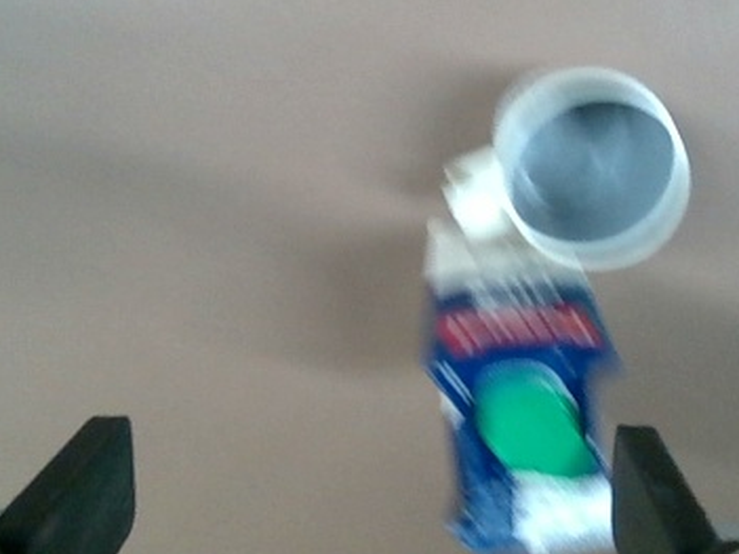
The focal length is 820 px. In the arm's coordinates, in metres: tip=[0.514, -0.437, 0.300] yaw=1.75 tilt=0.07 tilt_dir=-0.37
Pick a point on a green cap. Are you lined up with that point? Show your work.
Green cap: pixel (529, 424)
Where the gripper would land: (426, 194)
Error right in the picture: about 0.043 m
Error up in the picture: about -0.049 m
Picture right, in the arm's axes = (cos(yaw), sin(yaw)) = (cos(1.75), sin(1.75)) = (-0.178, 0.984)
Picture up, in the arm's axes = (-sin(yaw), cos(yaw)) = (-0.984, -0.178)
Move = error right * picture right + error up * picture up = 0.043 * (-0.178, 0.984) + (-0.049) * (-0.984, -0.178) = (0.041, 0.051) m
Goal = tip + move = (0.514, -0.437) + (0.041, 0.051) = (0.555, -0.386) m
Distance to move = sqrt(0.041^2 + 0.051^2) = 0.065 m
Lined up (within 0.02 m)? 0.065 >= 0.02, so no
